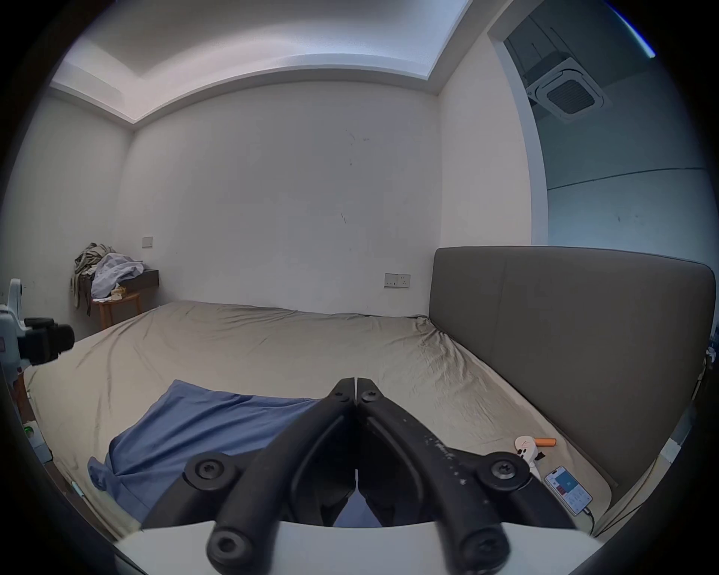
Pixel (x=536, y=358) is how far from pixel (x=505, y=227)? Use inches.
21 inches
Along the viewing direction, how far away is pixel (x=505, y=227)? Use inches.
29 inches
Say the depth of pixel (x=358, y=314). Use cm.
143 centimetres
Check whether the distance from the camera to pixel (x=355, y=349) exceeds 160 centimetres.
no
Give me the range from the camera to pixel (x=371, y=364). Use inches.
31 inches
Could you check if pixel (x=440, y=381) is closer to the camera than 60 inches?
yes
